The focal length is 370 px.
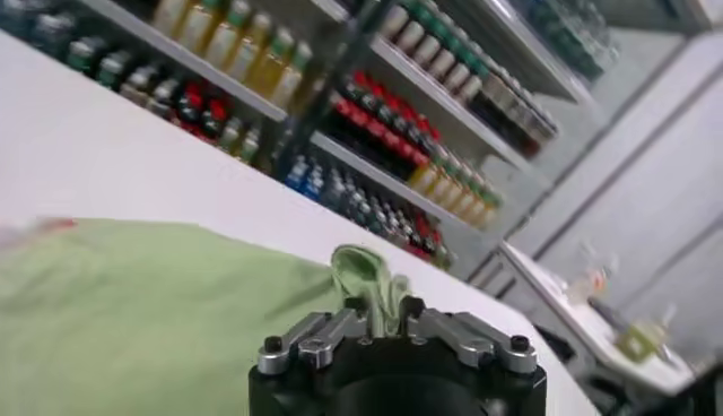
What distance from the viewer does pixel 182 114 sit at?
1.13 m

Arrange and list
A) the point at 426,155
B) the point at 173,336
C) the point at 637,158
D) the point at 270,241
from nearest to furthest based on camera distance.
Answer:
the point at 173,336, the point at 270,241, the point at 426,155, the point at 637,158

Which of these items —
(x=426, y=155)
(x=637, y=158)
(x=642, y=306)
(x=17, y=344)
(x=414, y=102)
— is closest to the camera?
(x=17, y=344)

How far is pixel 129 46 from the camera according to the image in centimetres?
119.0

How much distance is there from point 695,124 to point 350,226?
2.89m

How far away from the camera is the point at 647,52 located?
1717mm

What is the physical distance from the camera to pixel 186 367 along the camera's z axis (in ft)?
0.80

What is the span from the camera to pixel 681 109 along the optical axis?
2.32 metres

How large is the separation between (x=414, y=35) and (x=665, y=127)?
2.11 meters

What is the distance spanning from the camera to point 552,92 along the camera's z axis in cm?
160.4

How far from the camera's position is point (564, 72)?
55.97 inches

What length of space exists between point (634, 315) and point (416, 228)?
2.76m

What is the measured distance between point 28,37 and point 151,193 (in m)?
1.00

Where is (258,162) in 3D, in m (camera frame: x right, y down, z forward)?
(-0.355, -0.164, 1.233)

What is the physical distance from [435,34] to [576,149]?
30.37 inches

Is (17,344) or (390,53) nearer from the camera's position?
(17,344)

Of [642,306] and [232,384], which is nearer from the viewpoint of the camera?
[232,384]

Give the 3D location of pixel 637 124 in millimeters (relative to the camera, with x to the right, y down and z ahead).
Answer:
(1711, -544, 2303)

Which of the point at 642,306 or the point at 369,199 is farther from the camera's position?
the point at 642,306

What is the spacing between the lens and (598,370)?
3.451 feet

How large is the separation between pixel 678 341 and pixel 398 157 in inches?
132.23

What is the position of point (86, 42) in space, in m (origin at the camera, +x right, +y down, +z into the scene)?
(-0.793, -0.481, 1.044)

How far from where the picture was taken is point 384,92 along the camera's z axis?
133.5 cm
